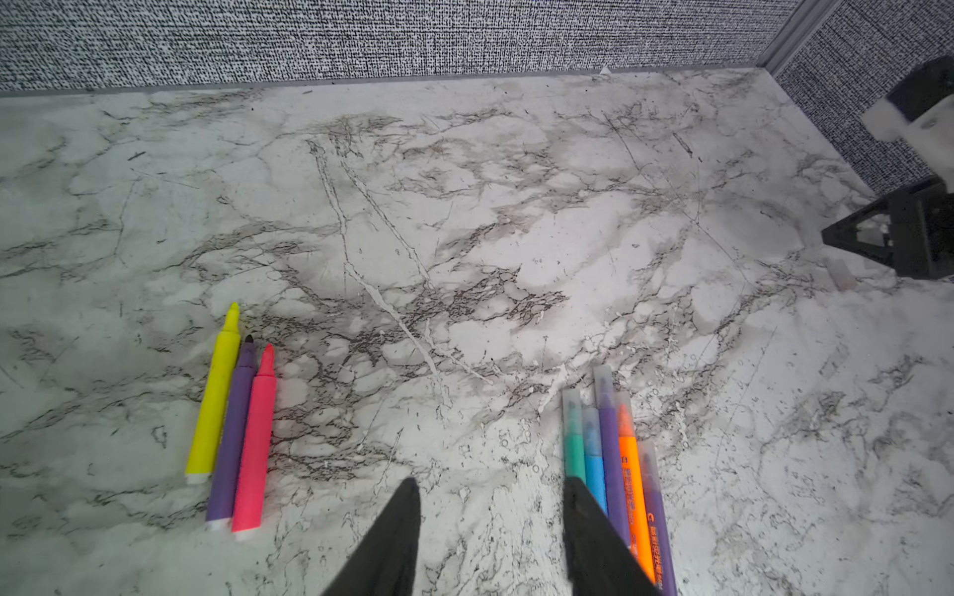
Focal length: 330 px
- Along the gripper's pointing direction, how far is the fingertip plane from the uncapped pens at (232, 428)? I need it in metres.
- About 0.106m
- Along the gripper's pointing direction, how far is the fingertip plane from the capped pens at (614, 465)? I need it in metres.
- About 0.120m
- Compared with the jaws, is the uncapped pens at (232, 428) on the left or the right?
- Left
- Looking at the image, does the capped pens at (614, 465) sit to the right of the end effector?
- Yes
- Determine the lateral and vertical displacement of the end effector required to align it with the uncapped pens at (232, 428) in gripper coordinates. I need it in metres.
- 0.177m left / 0.088m down
